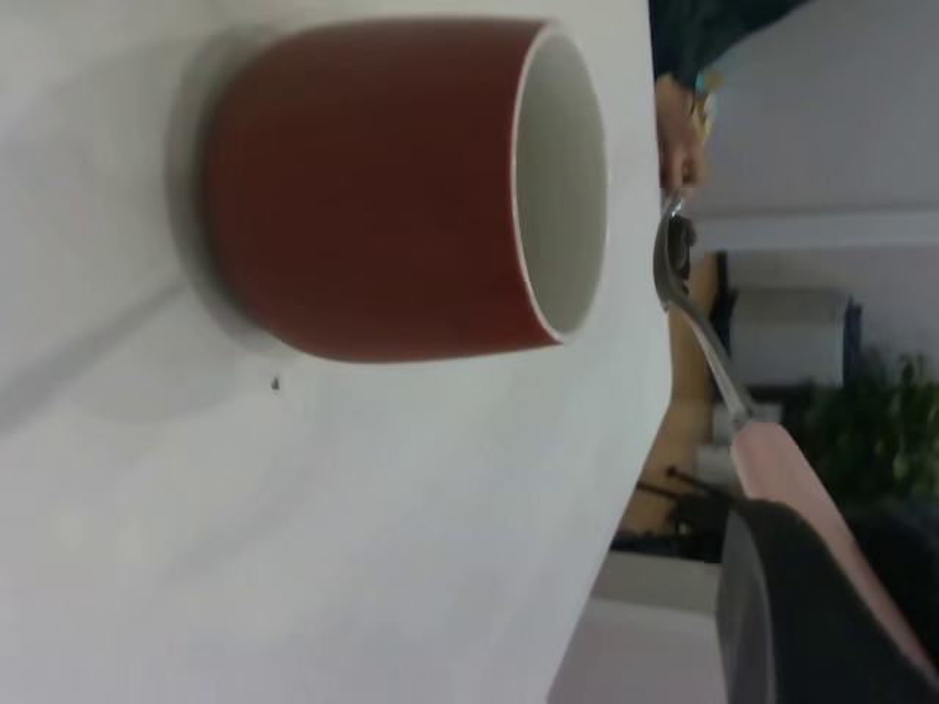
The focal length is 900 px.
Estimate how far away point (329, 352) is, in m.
0.247
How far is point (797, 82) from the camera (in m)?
1.432
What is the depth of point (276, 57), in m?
0.224
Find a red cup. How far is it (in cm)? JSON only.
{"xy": [405, 175], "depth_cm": 20.4}
